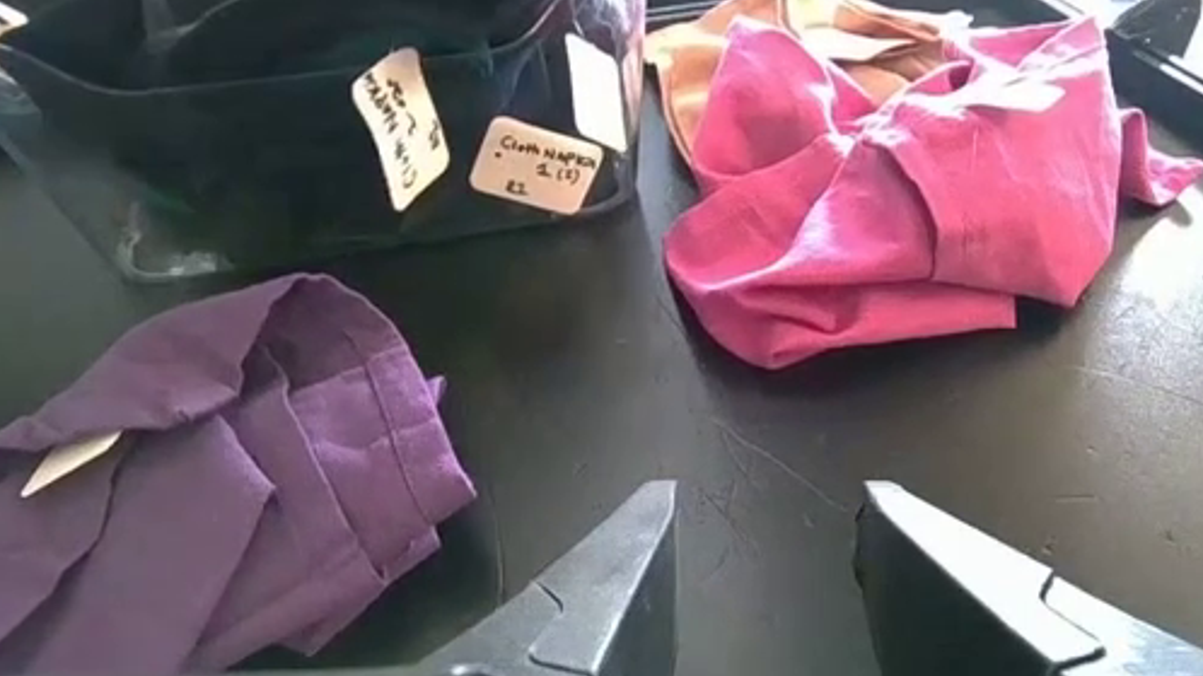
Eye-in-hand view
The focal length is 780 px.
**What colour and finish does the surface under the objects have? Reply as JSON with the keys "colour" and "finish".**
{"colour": "black", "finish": "smooth with scratches"}

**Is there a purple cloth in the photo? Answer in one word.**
Yes

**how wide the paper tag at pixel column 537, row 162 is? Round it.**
Roughly 0.03 metres

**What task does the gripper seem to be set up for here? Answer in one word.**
Picking

